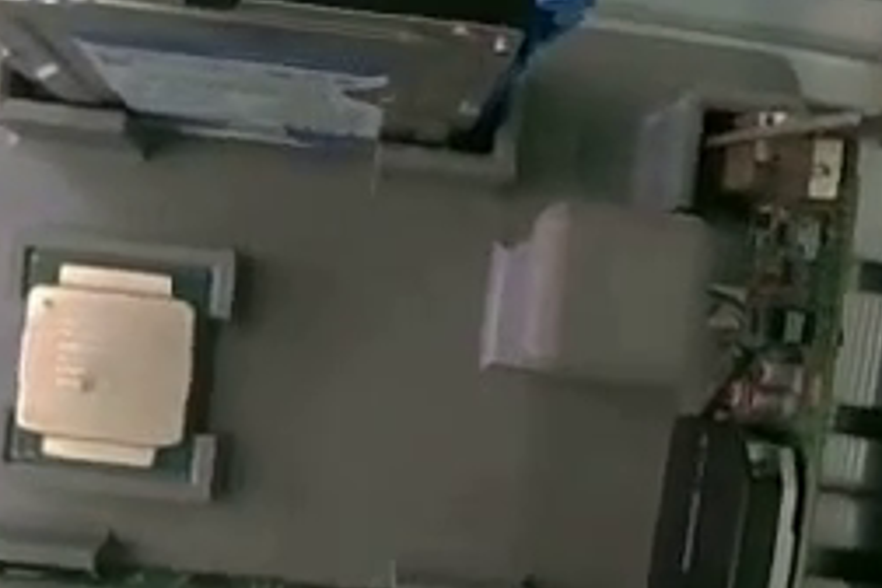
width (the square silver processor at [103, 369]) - 4 cm
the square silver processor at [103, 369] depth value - 35 cm
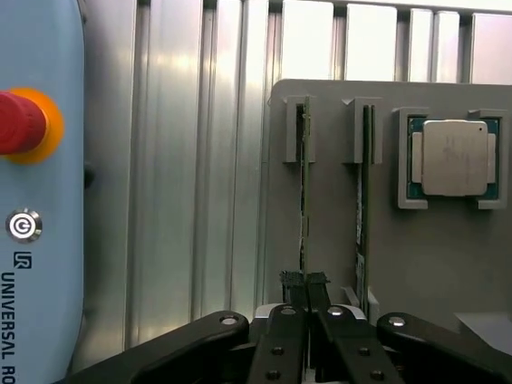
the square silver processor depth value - 20 cm
